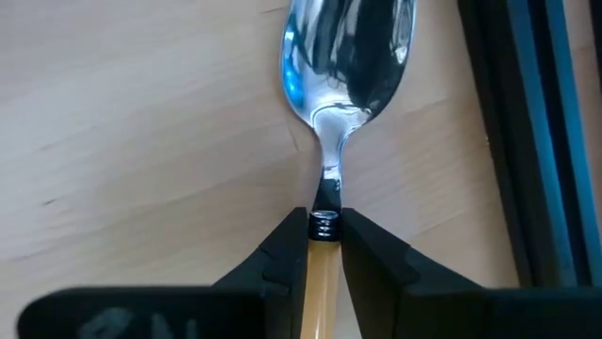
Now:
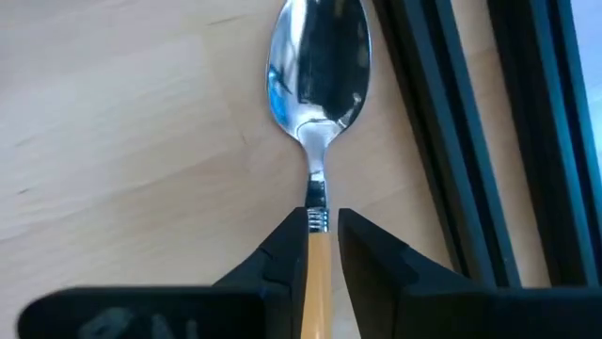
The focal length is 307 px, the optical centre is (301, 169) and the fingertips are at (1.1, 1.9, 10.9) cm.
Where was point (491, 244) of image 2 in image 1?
[580, 268]
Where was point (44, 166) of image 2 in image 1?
[70, 174]
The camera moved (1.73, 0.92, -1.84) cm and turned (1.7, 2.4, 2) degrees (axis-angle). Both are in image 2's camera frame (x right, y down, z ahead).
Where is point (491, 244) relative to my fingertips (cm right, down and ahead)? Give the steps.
Match in image 1: (580, 268)
Lens distortion: small
Without the rotation = (580, 268) rotated by (-1.7, -2.4, -2) degrees = (563, 265)
Parallax in x = 563 - 491 = 72 px
Pixels from centre = 563 - 301 = 262 px
Depth = (focal length * move right - pixels from centre * move ahead) / parallax = (307 * 1.73 - 262 * (-1.84)) / 72 = (531.11 - (-482.08)) / 72 = 1013.19 / 72 = 14.1 cm
Right of the camera = (x - centre x) * depth / focal length = (491 - 301) * 14.1 / 307 = 8.7 cm
Down from the camera = (y - centre y) * depth / focal length = (244 - 169) * 14.1 / 307 = 3.4 cm
From the fingertips = (right, down, depth) - fingertips = (8.7, 3.4, 14.1) - (1.1, 1.9, 10.9) = (7.6, 1.5, 3.2) cm
Is that point where the fingertips would close? no
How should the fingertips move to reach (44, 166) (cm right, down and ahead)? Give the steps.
Match in image 1: (70, 174)
Lens distortion: small
Without the rotation = (70, 174) rotated by (-1.7, -2.4, -2) degrees = (49, 192)
Parallax in y = 192 - 166 = 26 px
Pixels from centre = 192 - 169 = 23 px
Depth = (focal length * move down - pixels from centre * move ahead) / parallax = (307 * 0.92 - 23 * (-1.84)) / 26 = (282.44 - (-42.32)) / 26 = 324.76 / 26 = 12.5 cm
Right of the camera ~ -10.6 cm
Down from the camera ~ -0.2 cm
From the fingertips = (right, down, depth) - fingertips = (-10.6, -0.2, 12.5) - (1.1, 1.9, 10.9) = (-11.7, -2.1, 1.6) cm
Is that point where the fingertips would close? no
